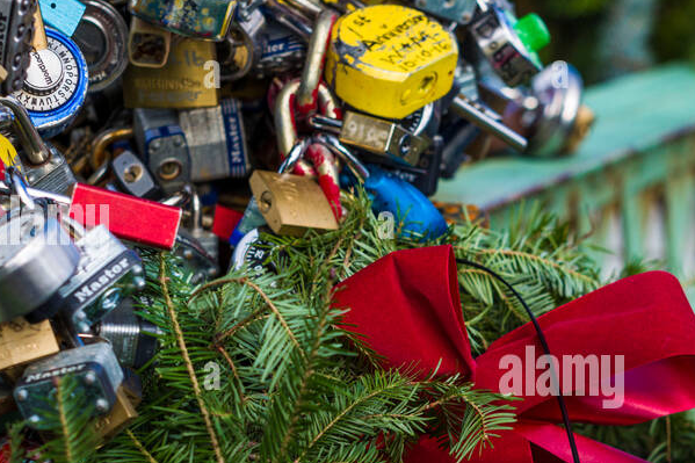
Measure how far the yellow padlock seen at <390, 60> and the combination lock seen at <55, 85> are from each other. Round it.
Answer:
Approximately 14 cm.
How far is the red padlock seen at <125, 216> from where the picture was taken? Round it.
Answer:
Approximately 80 cm.
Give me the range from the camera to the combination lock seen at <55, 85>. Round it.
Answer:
Approximately 81 cm.
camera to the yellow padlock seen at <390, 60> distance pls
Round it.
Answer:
The yellow padlock seen at <390, 60> sits about 87 cm away.
